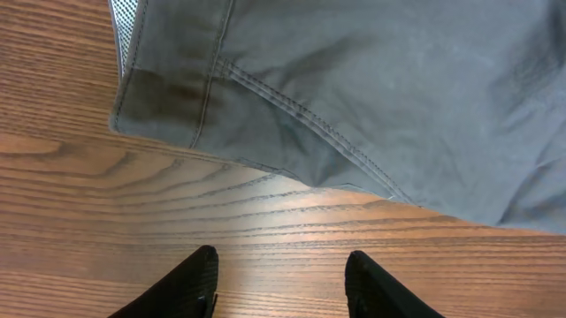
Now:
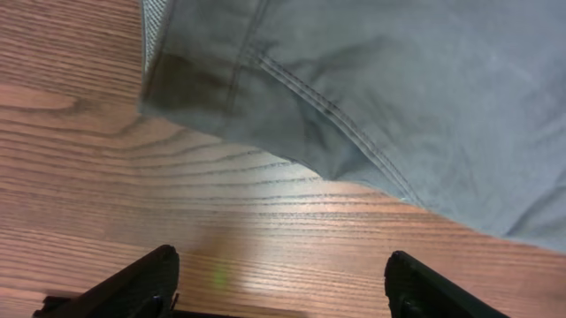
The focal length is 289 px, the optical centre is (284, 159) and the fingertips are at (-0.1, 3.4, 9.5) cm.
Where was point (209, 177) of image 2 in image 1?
[191, 212]
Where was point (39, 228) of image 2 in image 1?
[20, 269]
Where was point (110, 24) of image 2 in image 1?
[94, 75]
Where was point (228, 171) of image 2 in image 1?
[209, 206]
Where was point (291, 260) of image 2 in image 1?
[275, 289]
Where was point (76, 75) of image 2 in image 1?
[61, 121]
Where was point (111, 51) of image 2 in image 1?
[95, 99]
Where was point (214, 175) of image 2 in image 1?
[196, 210]
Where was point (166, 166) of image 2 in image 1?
[149, 203]
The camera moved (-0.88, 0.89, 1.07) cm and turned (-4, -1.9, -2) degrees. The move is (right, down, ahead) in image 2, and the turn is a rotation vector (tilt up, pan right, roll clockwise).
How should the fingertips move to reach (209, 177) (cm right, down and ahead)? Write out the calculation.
Match in image 1: (191, 212)
Lens distortion: small
Corrected for the turn = (191, 212) rotated by (4, 1.9, 2) degrees = (201, 188)
Disparity in y = 188 − 177 = 11 px
Pixels from centre = 188 − 159 = 29 px
Depth = (focal length × move down − pixels from centre × move ahead) ÷ disparity = (289 × 0.89 − 29 × 1.07) ÷ 11 = (257.21 − 31.03) ÷ 11 = 226.18 ÷ 11 = 20.6 cm
Right of the camera = (x − centre x) × depth ÷ focal length = (209 − 284) × 20.6 ÷ 289 = -5.3 cm
Down from the camera = (y − centre y) × depth ÷ focal length = (177 − 159) × 20.6 ÷ 289 = 1.3 cm
Offset = (right, down, depth) − fingertips = (-5.3, 1.3, 20.6) − (-0.1, 3.4, 9.5) = (-5.2, -2.1, 11.1) cm
Would the fingertips close on that exact spot? no
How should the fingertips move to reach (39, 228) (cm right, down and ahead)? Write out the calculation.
Match in image 1: (20, 269)
Lens distortion: small
Corrected for the turn = (20, 269) rotated by (4, 1.9, 2) degrees = (39, 235)
Disparity in y = 235 − 228 = 7 px, too small to triangulate
Estimated depth ≈ 22.3 cm
Right of the camera ≈ -19.3 cm
Down from the camera ≈ 5.4 cm
Offset = (right, down, depth) − fingertips = (-19.3, 5.4, 22.3) − (-0.1, 3.4, 9.5) = (-19.2, 2.0, 12.8) cm
Would the fingertips close on that exact spot? no
